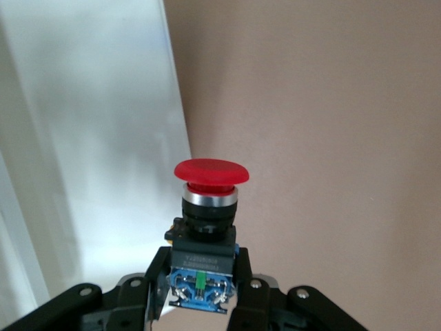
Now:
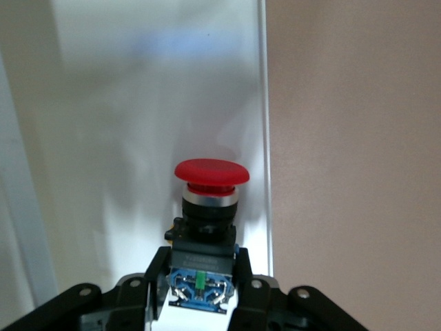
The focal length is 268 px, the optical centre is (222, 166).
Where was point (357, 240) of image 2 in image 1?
[291, 193]
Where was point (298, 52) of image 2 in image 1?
[221, 38]
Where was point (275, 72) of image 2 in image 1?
[204, 57]
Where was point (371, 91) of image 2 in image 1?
[284, 66]
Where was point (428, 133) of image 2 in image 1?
[334, 97]
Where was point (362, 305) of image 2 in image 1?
[304, 250]
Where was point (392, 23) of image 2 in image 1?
[292, 9]
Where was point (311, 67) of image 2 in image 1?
[233, 50]
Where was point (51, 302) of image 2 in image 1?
on the gripper
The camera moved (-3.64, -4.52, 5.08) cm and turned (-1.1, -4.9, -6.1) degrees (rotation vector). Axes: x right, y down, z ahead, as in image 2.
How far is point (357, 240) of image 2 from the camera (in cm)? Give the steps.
Match in image 1: (291, 193)
Lens distortion: small
With the camera's turn undone = (291, 193) rotated by (1.1, 4.9, 6.1) degrees = (313, 197)
Shift in x = 313 - 357 = -44 px
Pixels from centre = 313 - 222 = 91 px
Depth = (focal length * move right - pixels from centre * move ahead) / shift = (268 * (-3.64) - 91 * 5.08) / (-44) = (-975.52 - 462.28) / (-44) = -1437.8 / (-44) = 32.7 cm
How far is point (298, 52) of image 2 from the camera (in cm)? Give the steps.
Match in image 1: (221, 38)
Lens distortion: small
With the camera's turn undone = (221, 38) rotated by (1.1, 4.9, 6.1) degrees = (258, 33)
Shift in x = 258 - 298 = -40 px
Pixels from centre = 258 - 222 = 36 px
Depth = (focal length * move right - pixels from centre * move ahead) / shift = (268 * (-3.64) - 36 * 5.08) / (-40) = (-975.52 - 182.88) / (-40) = -1158.4 / (-40) = 29.0 cm
